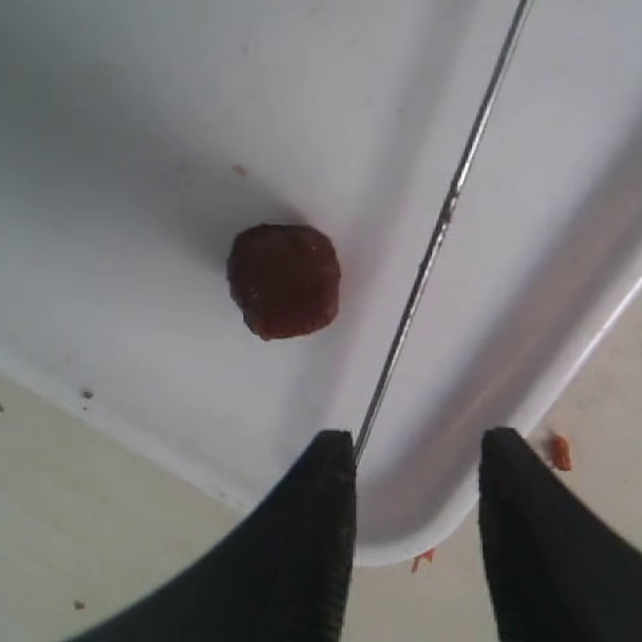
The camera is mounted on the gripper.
Q1. How far above or below the gripper's pointing line does the thin metal skewer located at (511, 40) sit in the in-hand camera, in m? Roughly is fine.
A1. Moving 0.07 meters up aligns it.

Q2. How far above or below the gripper's pointing line does the tray located at (157, 127) sit in the in-hand camera, in m? Roughly is fine.
A2. Moving 0.06 meters up aligns it.

Q3. If I wanted my jaws lined up with the thin metal skewer located at (511, 40), how far would I slide sideways, in m? Roughly is fine.
A3. 0.02 meters to the right or so.

Q4. How far must you still advance to be level with the thin metal skewer located at (511, 40), in m? Roughly is fine.
A4. About 0.05 meters along the axis.

Q5. Along the gripper's pointing direction, would the tray located at (157, 127) lie beyond a 0.1 meters advance? Write 1 for yes and 0 for no.
A5. 0

Q6. Figure out whether the tray located at (157, 127) lies left or right of the hand.
A6. Should be left.

